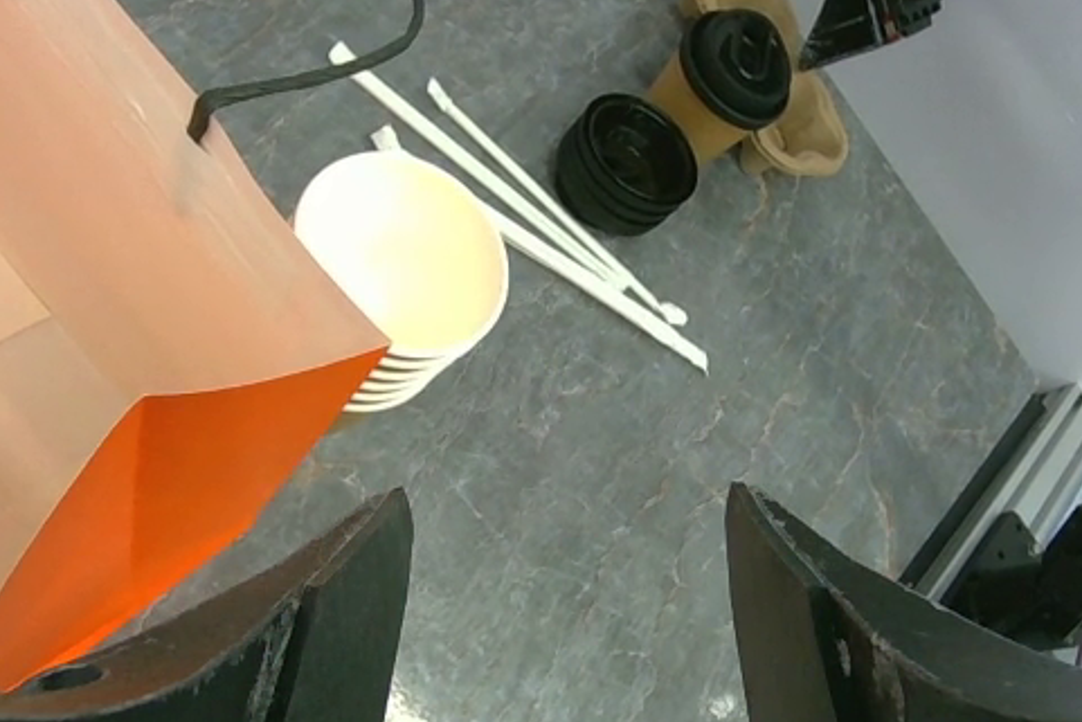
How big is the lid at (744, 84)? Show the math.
True span ≈ 8.2 cm
Opposite edges: (715, 12), (761, 127)
Apparent span = √((761 − 715)² + (127 − 12)²) = 124 px
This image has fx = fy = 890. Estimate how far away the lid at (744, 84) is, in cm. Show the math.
Distance from the camera = focal length × true span ÷ apparent span = 890 × 8.2 ÷ 124 = 58.9 cm
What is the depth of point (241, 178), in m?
0.207
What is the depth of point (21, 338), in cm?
41.0
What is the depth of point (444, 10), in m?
0.612
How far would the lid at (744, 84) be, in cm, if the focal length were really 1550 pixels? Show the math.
Distance from the camera = focal length × true span ÷ apparent span = 1550 × 8.2 ÷ 124 = 102.5 cm
